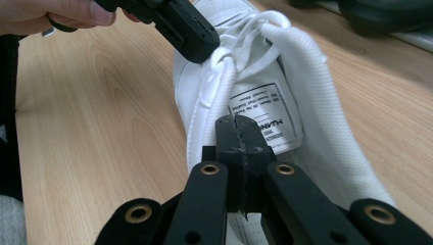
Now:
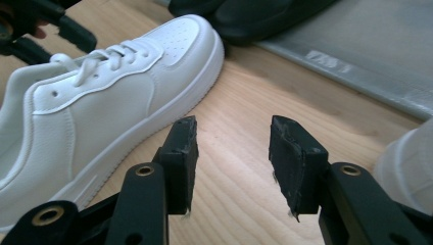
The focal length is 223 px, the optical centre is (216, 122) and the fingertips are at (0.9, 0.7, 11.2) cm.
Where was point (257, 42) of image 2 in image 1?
[402, 33]
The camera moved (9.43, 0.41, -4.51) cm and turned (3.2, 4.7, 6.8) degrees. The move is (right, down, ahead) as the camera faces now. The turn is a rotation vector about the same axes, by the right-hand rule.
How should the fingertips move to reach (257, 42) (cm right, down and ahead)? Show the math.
Same point in image 1: (402, 33)
Lens distortion: small
Without the rotation = (402, 33) rotated by (-3.2, -4.7, -6.8) degrees = (359, 33)
Disparity in x = 359 - 257 = 102 px
Pixels from centre = 359 - 216 = 143 px
Depth = (focal length * move right - pixels from centre * move ahead) / disparity = (223 * 9.43 - 143 * (-4.51)) / 102 = (2102.89 - (-644.93)) / 102 = 2747.82 / 102 = 26.9 cm
Right of the camera ≈ 5.1 cm
Down from the camera ≈ -9.7 cm
From the fingertips = (right, down, depth) - fingertips = (5.1, -9.7, 26.9) - (0.9, 0.7, 11.2) = (4.2, -10.4, 15.7) cm
Would the fingertips close on that exact spot? no
